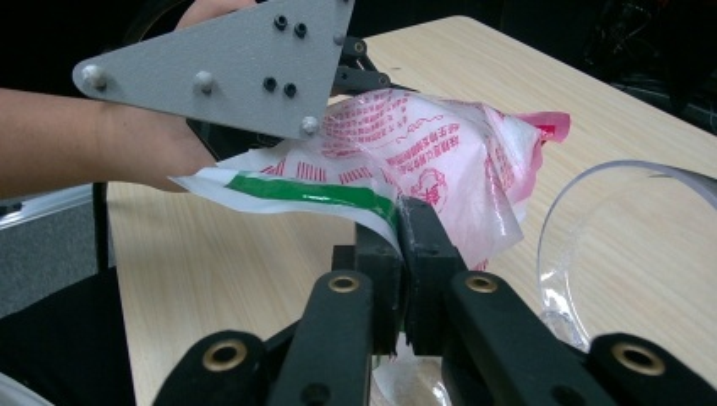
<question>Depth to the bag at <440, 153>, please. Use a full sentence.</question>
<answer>The depth of the bag at <440, 153> is 14.6cm.</answer>
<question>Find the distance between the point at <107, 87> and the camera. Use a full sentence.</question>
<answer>In this image, the depth of the point at <107, 87> is roughly 9.9cm.</answer>
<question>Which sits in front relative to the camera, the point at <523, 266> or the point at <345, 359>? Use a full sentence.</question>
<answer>From the camera's viewpoint, the closer of the point at <523, 266> and the point at <345, 359> is the point at <345, 359>.</answer>
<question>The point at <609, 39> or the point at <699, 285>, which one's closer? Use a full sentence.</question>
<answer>Of the point at <699, 285> and the point at <609, 39>, nearest the camera position is the point at <699, 285>.</answer>
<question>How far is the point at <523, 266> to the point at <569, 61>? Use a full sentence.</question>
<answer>The point at <569, 61> lies at a distance from the point at <523, 266> of about 151.8cm.</answer>
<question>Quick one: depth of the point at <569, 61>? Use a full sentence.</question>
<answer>The camera is separated from the point at <569, 61> by 147.7cm.</answer>
